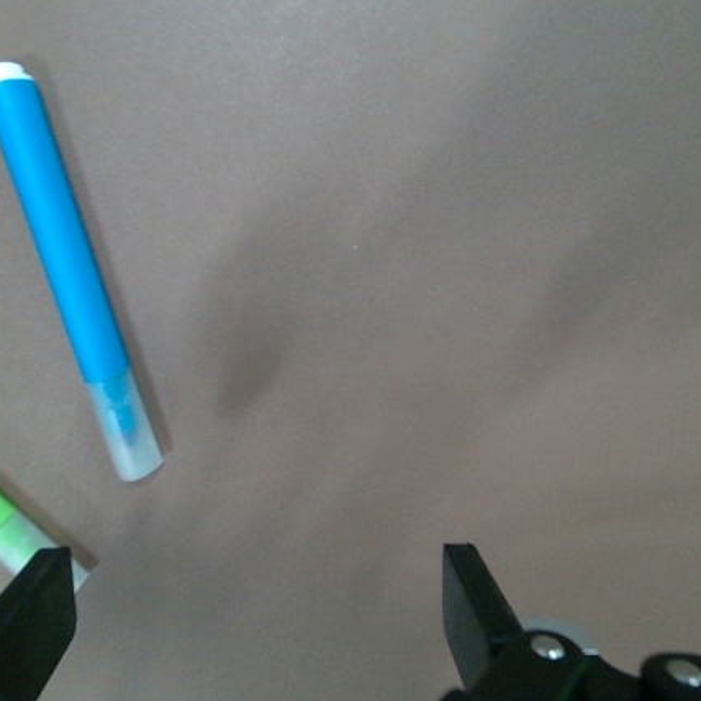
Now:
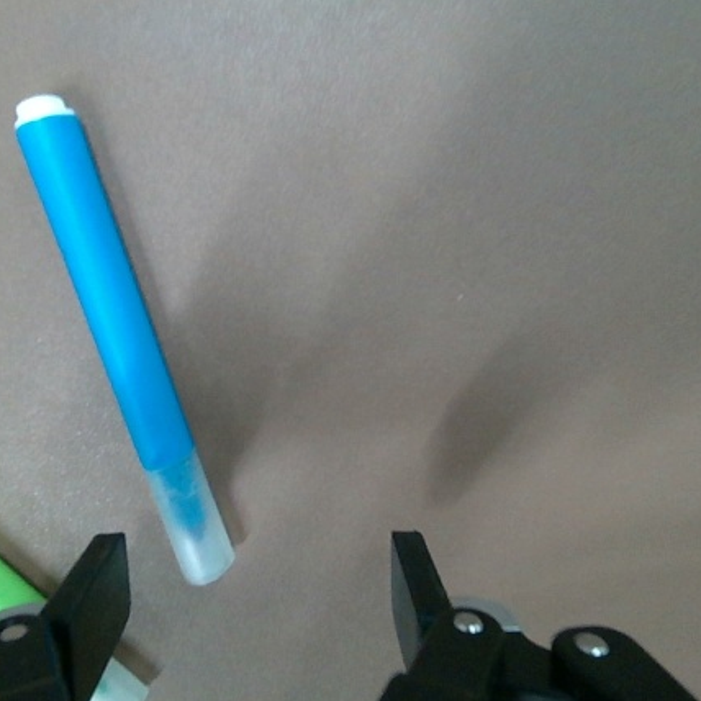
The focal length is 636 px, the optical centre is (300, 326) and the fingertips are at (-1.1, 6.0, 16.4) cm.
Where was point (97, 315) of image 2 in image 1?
[48, 253]
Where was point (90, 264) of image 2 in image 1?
[43, 207]
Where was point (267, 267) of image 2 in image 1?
[195, 217]
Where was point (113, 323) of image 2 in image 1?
[61, 257]
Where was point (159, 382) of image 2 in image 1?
[101, 312]
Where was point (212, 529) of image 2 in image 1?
[142, 435]
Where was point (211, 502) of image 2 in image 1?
[142, 412]
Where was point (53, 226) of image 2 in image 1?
[12, 175]
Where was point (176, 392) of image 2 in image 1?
[115, 320]
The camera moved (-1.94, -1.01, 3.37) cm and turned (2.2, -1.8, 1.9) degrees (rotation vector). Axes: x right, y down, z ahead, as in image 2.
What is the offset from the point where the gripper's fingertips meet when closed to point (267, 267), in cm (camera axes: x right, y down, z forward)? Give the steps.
In image 1: (195, 217)
Lens distortion: small
With the camera's turn undone = (195, 217) rotated by (-2.2, 1.8, -1.9) degrees = (213, 246)
Shift in x = 213 - 267 = -54 px
Pixels from centre = 213 - 300 = -87 px
Depth = (focal length * move right - pixels from centre * move ahead) / shift = (636 * (-1.94) - (-87) * 3.37) / (-54) = (-1233.84 - (-293.19)) / (-54) = -940.65 / (-54) = 17.4 cm
Right of the camera = (x - centre x) * depth / focal length = (267 - 300) * 17.4 / 636 = -0.9 cm
Down from the camera = (y - centre y) * depth / focal length = (267 - 326) * 17.4 / 636 = -1.6 cm
Offset = (right, down, depth) - fingertips = (-0.9, -1.6, 17.4) - (-1.1, 6.0, 16.4) = (0.2, -7.6, 1.0) cm
Between the fingers? no
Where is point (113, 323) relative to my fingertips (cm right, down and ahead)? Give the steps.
In image 1: (61, 257)
Lens distortion: small
With the camera's turn undone = (61, 257) rotated by (-2.2, 1.8, -1.9) degrees = (83, 290)
Shift in y = 290 - 323 = -33 px
Pixels from centre = 290 - 326 = -36 px
Depth = (focal length * move down - pixels from centre * move ahead) / shift = (636 * (-1.01) - (-36) * 3.37) / (-33) = (-642.36 - (-121.32)) / (-33) = -521.04 / (-33) = 15.8 cm
Right of the camera = (x - centre x) * depth / focal length = (113 - 300) * 15.8 / 636 = -4.6 cm
Down from the camera = (y - centre y) * depth / focal length = (323 - 326) * 15.8 / 636 = -0.1 cm
Offset = (right, down, depth) - fingertips = (-4.6, -0.1, 15.8) - (-1.1, 6.0, 16.4) = (-3.5, -6.1, -0.6) cm
Between the fingers? no
